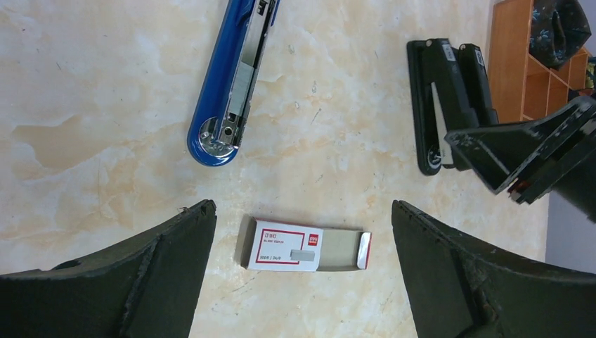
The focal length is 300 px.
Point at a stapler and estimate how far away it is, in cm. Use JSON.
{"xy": [214, 140], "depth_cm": 20.9}
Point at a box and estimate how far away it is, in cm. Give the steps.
Position in the image: (286, 246)
Endpoints: (303, 271), (309, 226)
Apparent span = √((309 - 303)² + (271 - 226)²) = 45 px
Real span ≈ 3.8 cm
Distance = focal length × real span / apparent span = 300 × 3.8 / 45 = 25.3 cm
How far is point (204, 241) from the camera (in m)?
0.134
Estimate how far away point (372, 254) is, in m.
0.323
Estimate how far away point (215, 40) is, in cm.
22.2
